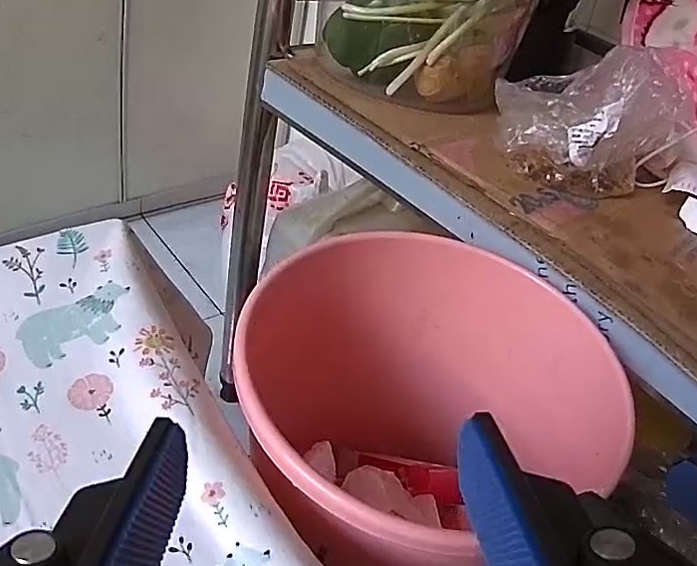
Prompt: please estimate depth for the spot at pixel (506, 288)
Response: Looks like 0.405 metres.

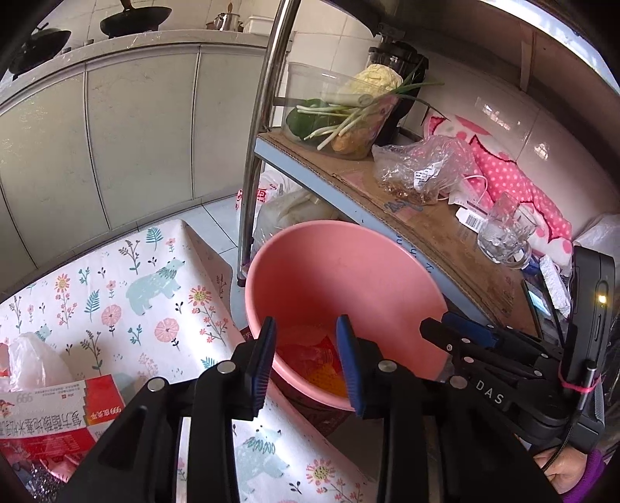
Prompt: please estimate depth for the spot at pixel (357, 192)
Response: Looks like 0.331 metres.

